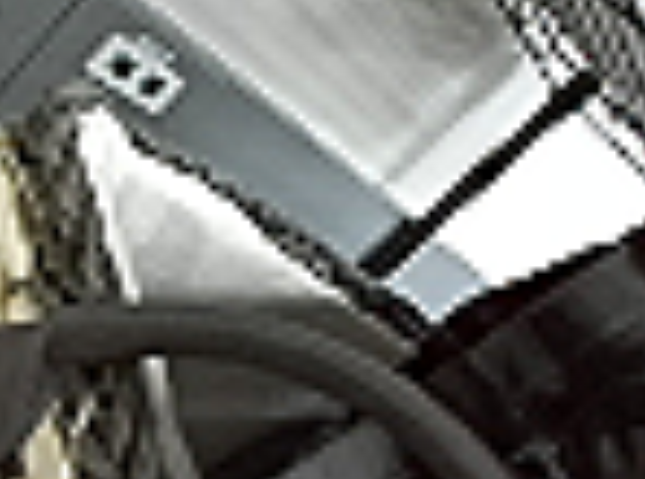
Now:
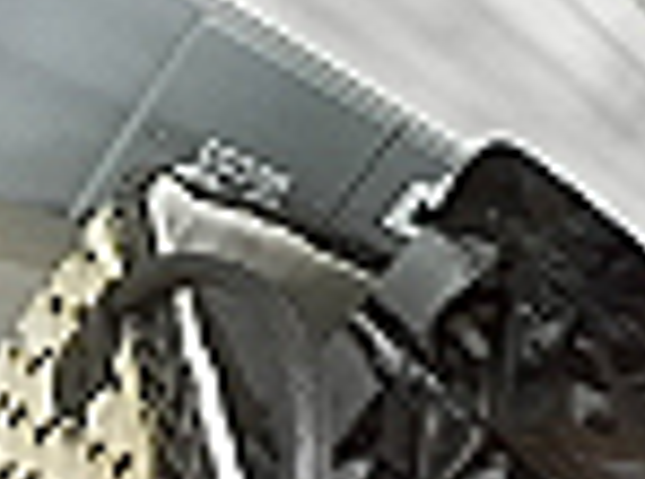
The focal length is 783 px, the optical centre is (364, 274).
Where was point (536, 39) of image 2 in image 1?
out of view
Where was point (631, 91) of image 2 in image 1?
[330, 0]
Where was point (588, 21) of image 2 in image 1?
out of view
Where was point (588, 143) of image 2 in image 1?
[292, 41]
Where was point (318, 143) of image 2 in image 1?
out of view
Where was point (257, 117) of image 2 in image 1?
out of view
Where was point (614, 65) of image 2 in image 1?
out of view
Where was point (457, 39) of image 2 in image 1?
out of view
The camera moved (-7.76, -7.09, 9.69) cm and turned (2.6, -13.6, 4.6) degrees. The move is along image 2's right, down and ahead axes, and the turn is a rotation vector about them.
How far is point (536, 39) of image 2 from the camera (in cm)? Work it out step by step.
Same point in image 1: out of view, so can't triangulate
Depth by eye ≈ 47.4 cm
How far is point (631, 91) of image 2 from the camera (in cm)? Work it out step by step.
Same point in image 1: (330, 0)
Lens distortion: small
With the camera's turn undone = (330, 0) rotated by (-2.6, 13.6, -4.6) degrees = (496, 32)
Shift in x = 496 - 631 = -135 px
Pixels from centre = 496 - 364 = 132 px
Depth = (focal length · move right - pixels from centre · move ahead) / shift = (783 · (-7.76) - 132 · 9.69) / (-135) = (-6076.08 - 1279.08) / (-135) = -7355.16 / (-135) = 54.5 cm
